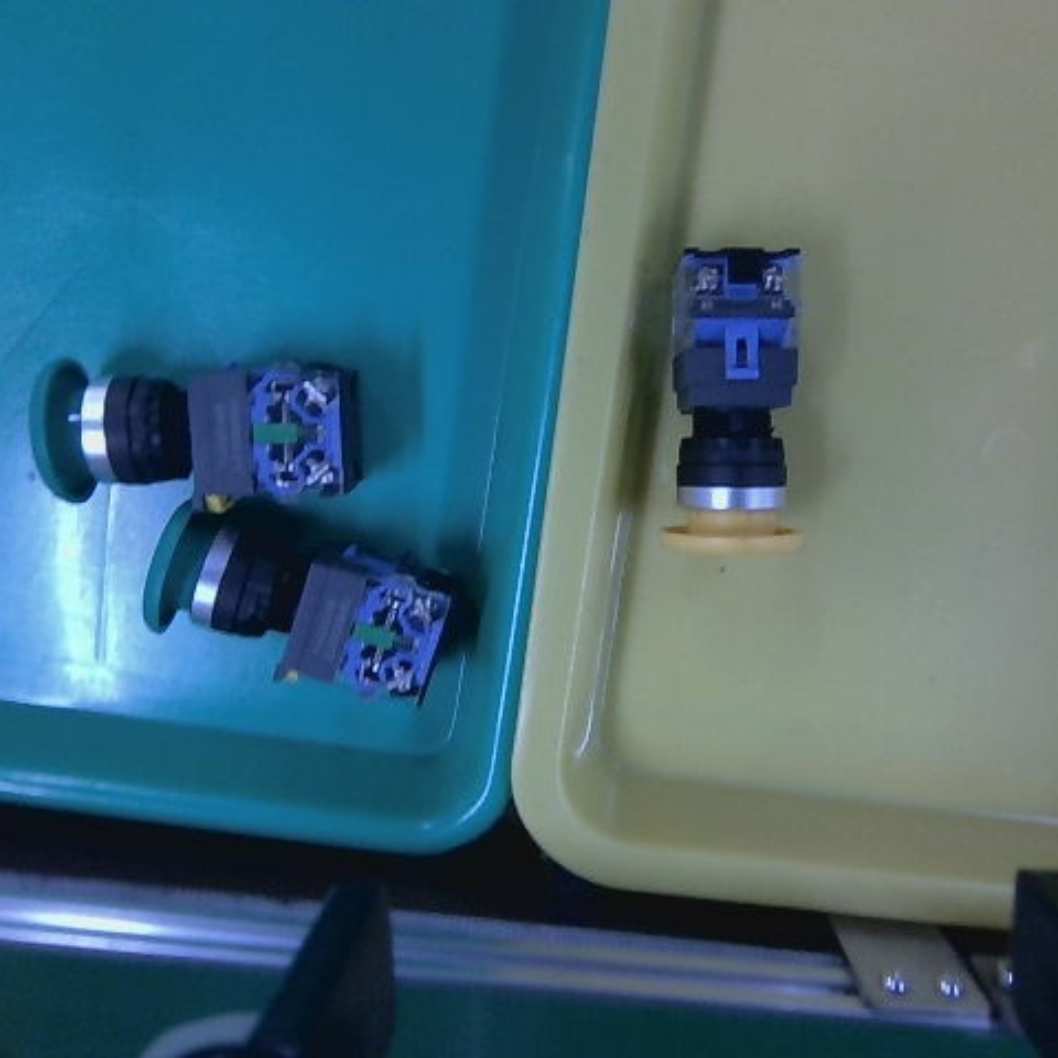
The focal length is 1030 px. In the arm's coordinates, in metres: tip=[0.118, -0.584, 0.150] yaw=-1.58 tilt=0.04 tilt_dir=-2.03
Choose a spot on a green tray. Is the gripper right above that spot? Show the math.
Green tray: pixel (170, 188)
Where the gripper would land: (640, 659)
Error right in the image ≈ -0.123 m
Error up in the image ≈ 0.137 m
Image right, in the arm's axes = (cos(yaw), sin(yaw)) = (cos(-1.58), sin(-1.58)) = (-0.009, -1.000)
Image up, in the arm's axes = (-sin(yaw), cos(yaw)) = (1.000, -0.009)
Move = error right · image right + error up · image up = -0.123 · (-0.009, -1.000) + 0.137 · (1.000, -0.009) = (0.138, 0.122) m
New position = tip + move = (0.118, -0.584) + (0.138, 0.122) = (0.256, -0.462) m
Length of the move = √(0.138² + 0.122²) = 0.184 m
Lined up (within 0.02 m)? 0.184 ≥ 0.02, so no
